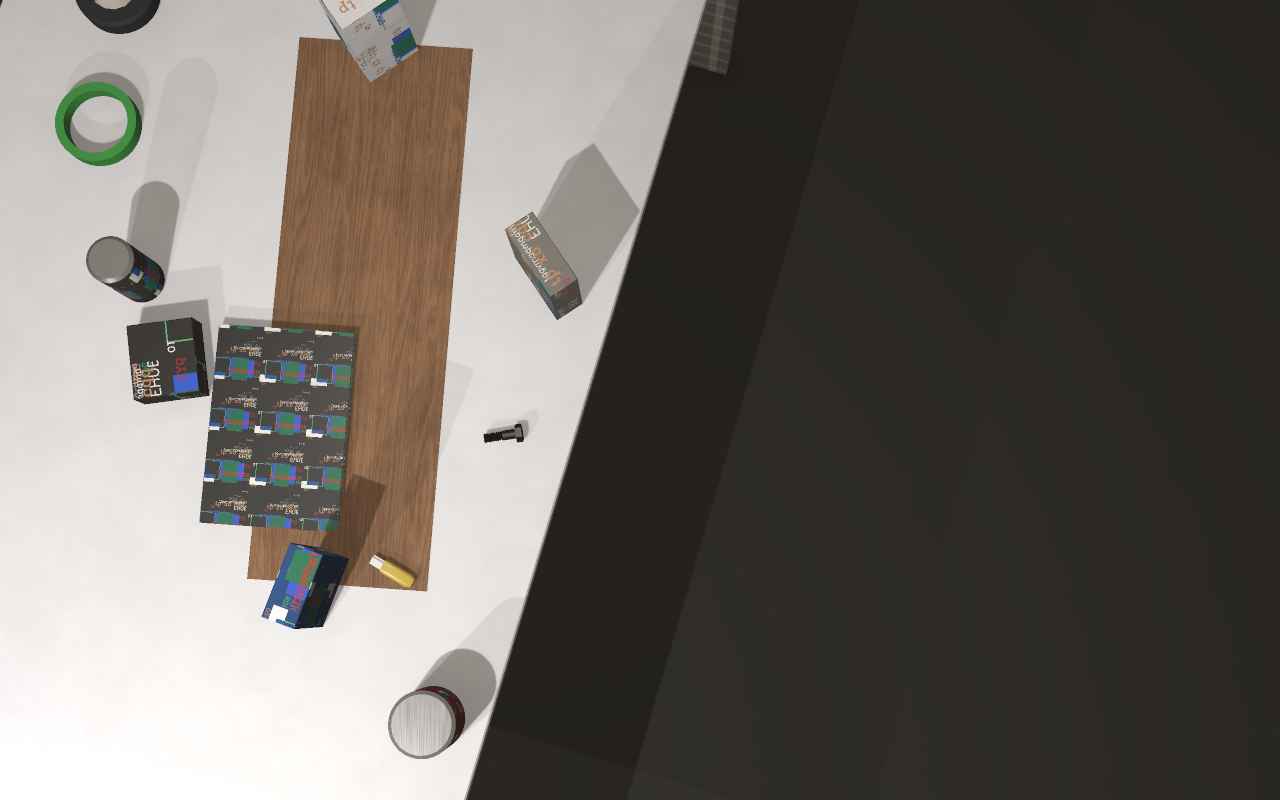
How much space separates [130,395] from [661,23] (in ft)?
2.535

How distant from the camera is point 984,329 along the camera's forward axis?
297.5 cm

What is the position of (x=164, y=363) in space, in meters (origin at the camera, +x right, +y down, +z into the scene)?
(-0.548, -0.042, 1.980)

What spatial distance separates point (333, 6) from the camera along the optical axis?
6.154 ft

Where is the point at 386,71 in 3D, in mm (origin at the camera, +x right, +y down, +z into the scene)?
(-305, -395, 2067)

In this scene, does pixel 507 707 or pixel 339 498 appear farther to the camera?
pixel 507 707

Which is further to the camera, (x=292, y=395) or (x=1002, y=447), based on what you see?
(x=1002, y=447)

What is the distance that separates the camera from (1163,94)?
302.3 centimetres

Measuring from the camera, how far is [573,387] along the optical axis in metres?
2.023

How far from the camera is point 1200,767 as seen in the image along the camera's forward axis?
9.472 feet

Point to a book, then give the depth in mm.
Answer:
(278, 428), 2001 mm

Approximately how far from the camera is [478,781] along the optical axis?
2886 mm

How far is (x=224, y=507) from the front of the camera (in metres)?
1.990

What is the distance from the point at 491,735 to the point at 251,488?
1034 mm

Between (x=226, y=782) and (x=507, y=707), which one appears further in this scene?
(x=507, y=707)

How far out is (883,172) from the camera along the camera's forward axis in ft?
9.868

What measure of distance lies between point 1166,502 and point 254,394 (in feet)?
5.423

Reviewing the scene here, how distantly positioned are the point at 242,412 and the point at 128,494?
0.166 meters
